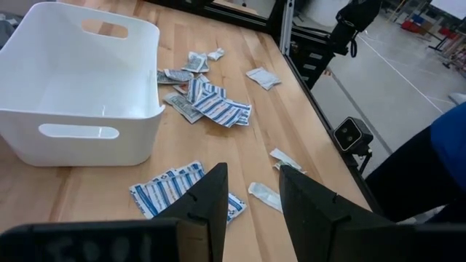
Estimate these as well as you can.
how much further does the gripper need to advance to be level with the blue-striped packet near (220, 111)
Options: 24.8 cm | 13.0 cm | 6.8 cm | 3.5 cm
24.8 cm
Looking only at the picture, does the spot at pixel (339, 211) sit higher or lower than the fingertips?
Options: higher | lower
lower
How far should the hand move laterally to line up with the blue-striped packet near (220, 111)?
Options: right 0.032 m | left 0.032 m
left 0.032 m
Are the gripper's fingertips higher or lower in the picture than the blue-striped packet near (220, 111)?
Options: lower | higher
lower
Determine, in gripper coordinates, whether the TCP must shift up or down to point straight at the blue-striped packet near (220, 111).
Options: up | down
down
